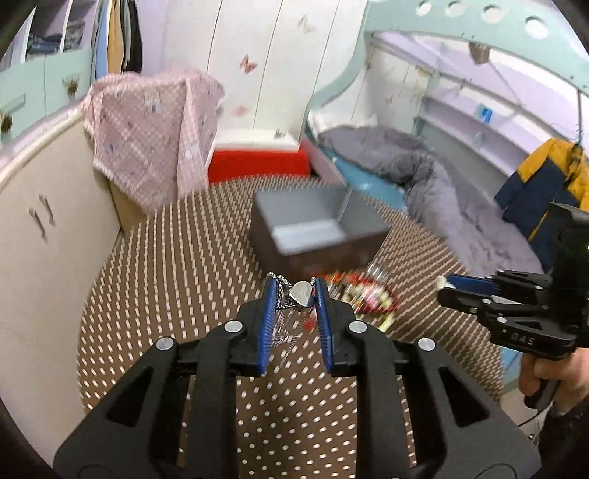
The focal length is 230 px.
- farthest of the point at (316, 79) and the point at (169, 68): the point at (316, 79)
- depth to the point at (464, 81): 4.0 feet
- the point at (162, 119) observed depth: 2.3 feet
